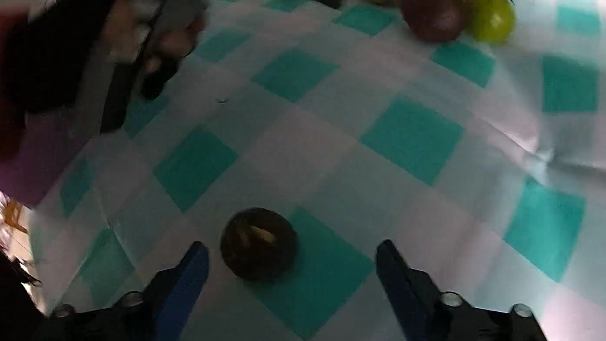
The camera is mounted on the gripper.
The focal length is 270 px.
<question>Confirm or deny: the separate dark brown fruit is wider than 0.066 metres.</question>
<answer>no</answer>
